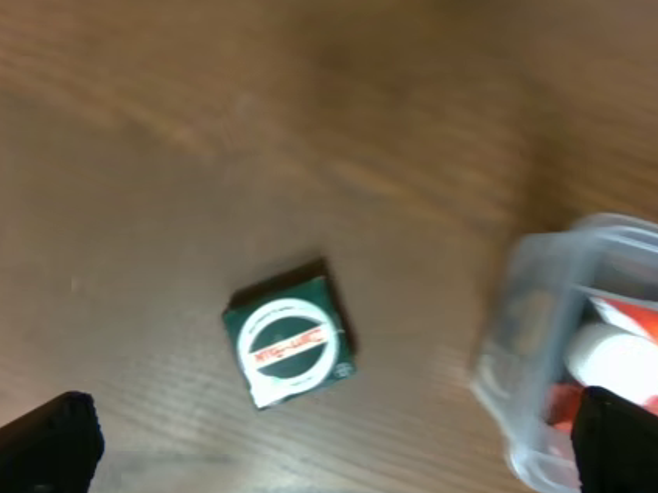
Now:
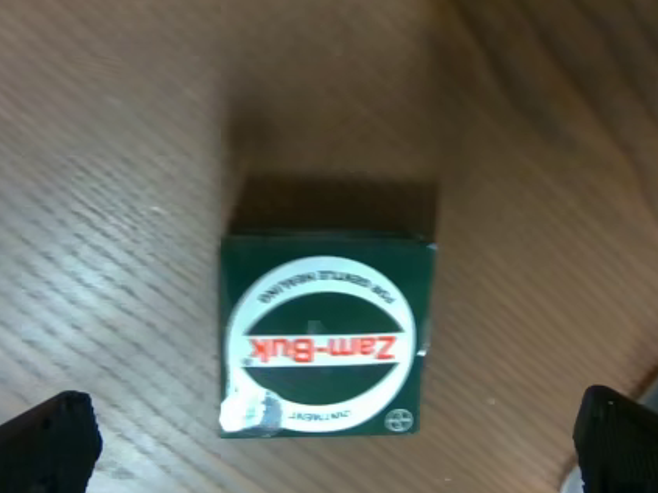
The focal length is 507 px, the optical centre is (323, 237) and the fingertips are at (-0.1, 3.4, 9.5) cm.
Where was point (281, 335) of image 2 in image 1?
[266, 347]
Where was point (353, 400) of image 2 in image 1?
[314, 367]
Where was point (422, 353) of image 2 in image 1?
[341, 331]
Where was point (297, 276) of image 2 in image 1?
[261, 316]
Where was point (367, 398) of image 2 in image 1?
[321, 364]
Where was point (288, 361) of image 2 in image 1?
[275, 358]
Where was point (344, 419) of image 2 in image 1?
[314, 378]
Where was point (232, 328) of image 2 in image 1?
[241, 353]
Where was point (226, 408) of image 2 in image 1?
[254, 393]
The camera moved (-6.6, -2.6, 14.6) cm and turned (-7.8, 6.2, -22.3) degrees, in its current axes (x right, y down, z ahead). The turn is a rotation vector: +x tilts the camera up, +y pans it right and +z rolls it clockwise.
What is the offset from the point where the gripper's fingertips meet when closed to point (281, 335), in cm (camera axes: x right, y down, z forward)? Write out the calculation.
Same point in image 1: (266, 347)
Lens distortion: small
Without the rotation = (266, 347) rotated by (7.8, -6.2, 22.3) degrees = (188, 239)
Parallax in y = 239 - 335 = -96 px
Pixels from centre = 239 - 237 = 2 px
Depth = (focal length × move down - pixels from centre × move ahead) / parallax = (507 × (-2.6) - 2 × 14.6) / (-96) = (-1318.2 - 29.2) / (-96) = -1347.4 / (-96) = 14.0 cm
Right of the camera = (x - centre x) × depth / focal length = (281 - 323) × 14.0 / 507 = -1.2 cm
Down from the camera = (y - centre y) × depth / focal length = (335 - 237) × 14.0 / 507 = 2.7 cm
Offset = (right, down, depth) - fingertips = (-1.2, 2.7, 14.0) - (-0.1, 3.4, 9.5) = (-1.1, -0.7, 4.5) cm
If I closed now, would that point be between the fingertips? no
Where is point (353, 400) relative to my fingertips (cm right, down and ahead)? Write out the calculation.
Same point in image 1: (314, 367)
Lens distortion: small
Without the rotation = (314, 367) rotated by (7.8, -6.2, 22.3) degrees = (226, 275)
Parallax in x = 226 - 353 = -127 px
Pixels from centre = 226 - 323 = -97 px
Depth = (focal length × move right - pixels from centre × move ahead) / parallax = (507 × (-6.6) - (-97) × 14.6) / (-127) = (-3346.2 - (-1416.2)) / (-127) = -1930 / (-127) = 15.2 cm
Right of the camera = (x - centre x) × depth / focal length = (353 - 323) × 15.2 / 507 = 0.9 cm
Down from the camera = (y - centre y) × depth / focal length = (400 - 237) × 15.2 / 507 = 4.9 cm
Offset = (right, down, depth) - fingertips = (0.9, 4.9, 15.2) - (-0.1, 3.4, 9.5) = (1.0, 1.5, 5.7) cm
If I closed now, would that point be between the fingertips? no
